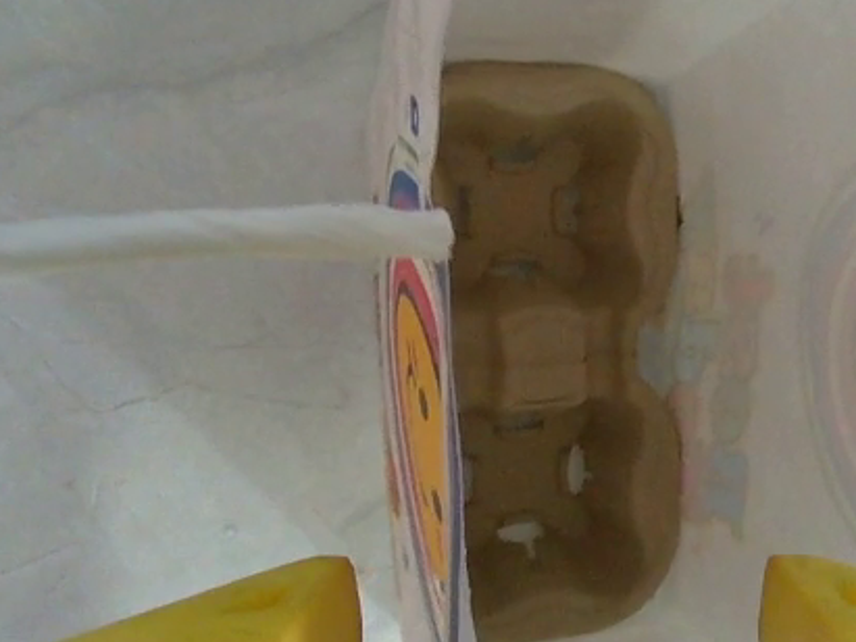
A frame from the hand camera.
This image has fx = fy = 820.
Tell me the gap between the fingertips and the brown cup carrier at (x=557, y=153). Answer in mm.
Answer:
253
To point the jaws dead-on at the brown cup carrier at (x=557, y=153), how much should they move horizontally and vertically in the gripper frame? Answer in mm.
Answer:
right 2, down 22
